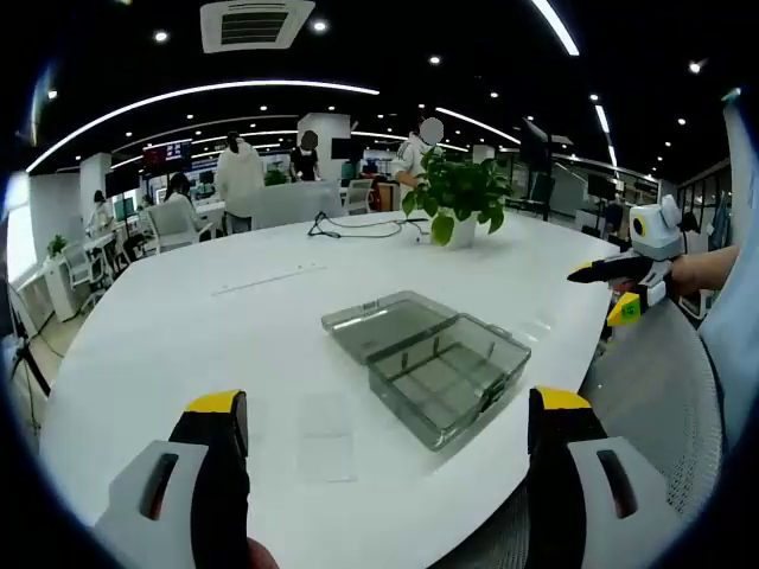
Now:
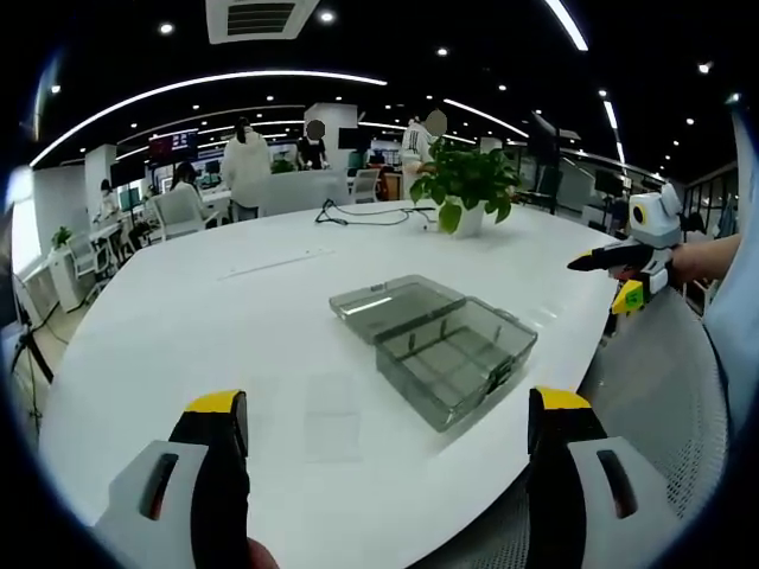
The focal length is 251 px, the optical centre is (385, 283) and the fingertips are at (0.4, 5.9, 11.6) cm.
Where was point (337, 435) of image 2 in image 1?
[331, 456]
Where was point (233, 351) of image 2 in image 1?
[227, 367]
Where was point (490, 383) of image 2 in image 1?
[483, 401]
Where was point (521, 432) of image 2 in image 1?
[519, 436]
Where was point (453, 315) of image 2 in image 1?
[446, 332]
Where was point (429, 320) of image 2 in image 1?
[422, 338]
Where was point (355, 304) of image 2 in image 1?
[347, 321]
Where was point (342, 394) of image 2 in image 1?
[335, 414]
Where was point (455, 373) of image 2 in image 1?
[449, 392]
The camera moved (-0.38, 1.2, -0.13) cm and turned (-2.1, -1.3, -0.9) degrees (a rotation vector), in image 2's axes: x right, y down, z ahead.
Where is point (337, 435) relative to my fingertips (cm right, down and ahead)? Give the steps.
Match in image 1: (331, 456)
Lens distortion: too large to triangulate
Depth ≈ 19.1 cm
Right of the camera ≈ -4.3 cm
Down from the camera ≈ 13.7 cm
Offset = (right, down, depth) - fingertips = (-4.3, 13.7, 19.1) - (0.4, 5.9, 11.6) = (-4.7, 7.8, 7.5) cm
Between the fingers? no
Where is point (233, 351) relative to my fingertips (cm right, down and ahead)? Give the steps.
Match in image 1: (227, 367)
Lens distortion: too large to triangulate
Depth ≈ 27.4 cm
Right of the camera ≈ -19.9 cm
Down from the camera ≈ 8.9 cm
Offset = (right, down, depth) - fingertips = (-19.9, 8.9, 27.4) - (0.4, 5.9, 11.6) = (-20.3, 3.0, 15.8) cm
Between the fingers? no
